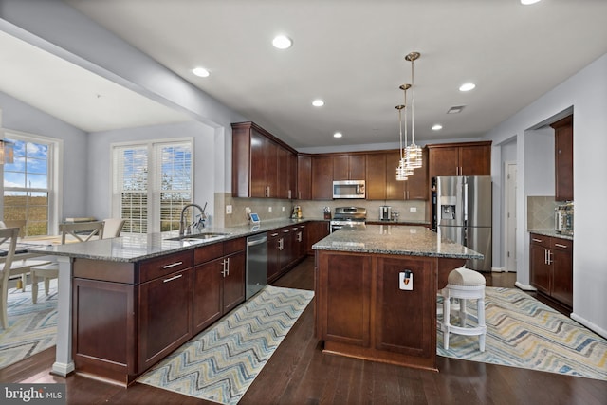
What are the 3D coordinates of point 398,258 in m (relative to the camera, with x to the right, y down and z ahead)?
(0.75, 0.44, 2.01)

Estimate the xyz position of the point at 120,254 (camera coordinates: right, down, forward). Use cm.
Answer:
(-125, 36, 175)

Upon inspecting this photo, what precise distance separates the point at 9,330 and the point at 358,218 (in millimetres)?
5495

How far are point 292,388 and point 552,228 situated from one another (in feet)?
14.5

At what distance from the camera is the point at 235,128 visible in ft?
12.7

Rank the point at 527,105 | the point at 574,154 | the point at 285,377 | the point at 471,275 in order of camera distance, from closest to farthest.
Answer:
the point at 285,377 < the point at 471,275 < the point at 574,154 < the point at 527,105

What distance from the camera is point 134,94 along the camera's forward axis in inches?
148

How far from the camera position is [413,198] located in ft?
18.3

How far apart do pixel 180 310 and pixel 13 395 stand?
3.29ft

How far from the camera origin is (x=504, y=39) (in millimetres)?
2184

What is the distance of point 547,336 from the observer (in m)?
2.46

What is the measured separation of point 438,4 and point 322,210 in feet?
16.4

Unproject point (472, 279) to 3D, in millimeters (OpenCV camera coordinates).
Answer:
(1447, 656, 2186)

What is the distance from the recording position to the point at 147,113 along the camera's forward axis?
165 inches

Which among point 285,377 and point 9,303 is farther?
point 9,303

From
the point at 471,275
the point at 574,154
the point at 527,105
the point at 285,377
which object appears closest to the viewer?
the point at 285,377

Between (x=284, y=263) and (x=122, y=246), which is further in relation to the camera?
(x=284, y=263)

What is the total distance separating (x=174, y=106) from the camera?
2.90m

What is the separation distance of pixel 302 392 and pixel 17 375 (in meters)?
2.02

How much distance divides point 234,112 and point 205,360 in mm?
3299

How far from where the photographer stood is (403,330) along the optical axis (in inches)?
78.6

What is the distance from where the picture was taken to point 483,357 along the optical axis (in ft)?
6.89
